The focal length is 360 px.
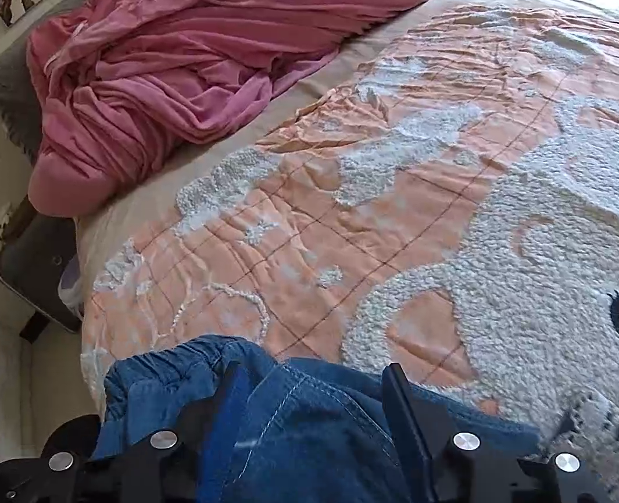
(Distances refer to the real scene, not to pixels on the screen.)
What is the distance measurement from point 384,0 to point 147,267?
659 mm

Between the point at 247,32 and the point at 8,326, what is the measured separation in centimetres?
180.7

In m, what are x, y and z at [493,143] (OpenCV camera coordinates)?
(0.158, -0.097, 0.270)

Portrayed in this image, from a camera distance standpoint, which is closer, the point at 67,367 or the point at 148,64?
the point at 148,64

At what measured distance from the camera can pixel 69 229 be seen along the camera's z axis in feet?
3.514

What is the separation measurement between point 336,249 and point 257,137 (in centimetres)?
28.4

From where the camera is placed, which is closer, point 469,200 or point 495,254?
point 495,254

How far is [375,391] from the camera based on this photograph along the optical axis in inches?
5.89

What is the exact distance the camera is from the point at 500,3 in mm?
504

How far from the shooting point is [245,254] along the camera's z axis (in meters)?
0.301

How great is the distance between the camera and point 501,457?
0.062 meters

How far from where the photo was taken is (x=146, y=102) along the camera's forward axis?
0.497 meters

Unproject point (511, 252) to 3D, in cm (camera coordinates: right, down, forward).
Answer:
(12.7, -0.2, 19.9)

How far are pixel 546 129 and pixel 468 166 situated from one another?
9.4cm

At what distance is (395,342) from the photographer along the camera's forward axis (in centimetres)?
19.7

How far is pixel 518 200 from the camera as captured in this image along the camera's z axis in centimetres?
22.0

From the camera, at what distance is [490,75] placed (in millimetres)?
349

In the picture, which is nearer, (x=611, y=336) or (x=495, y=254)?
(x=611, y=336)

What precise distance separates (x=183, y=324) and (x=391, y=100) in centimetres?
33.2

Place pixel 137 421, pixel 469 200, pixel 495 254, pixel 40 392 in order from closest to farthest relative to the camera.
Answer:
pixel 137 421
pixel 495 254
pixel 469 200
pixel 40 392

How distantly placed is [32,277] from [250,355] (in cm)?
133.1

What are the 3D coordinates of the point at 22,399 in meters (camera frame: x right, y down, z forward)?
(-1.244, 0.595, 1.060)

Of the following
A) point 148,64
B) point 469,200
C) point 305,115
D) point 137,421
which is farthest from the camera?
point 148,64
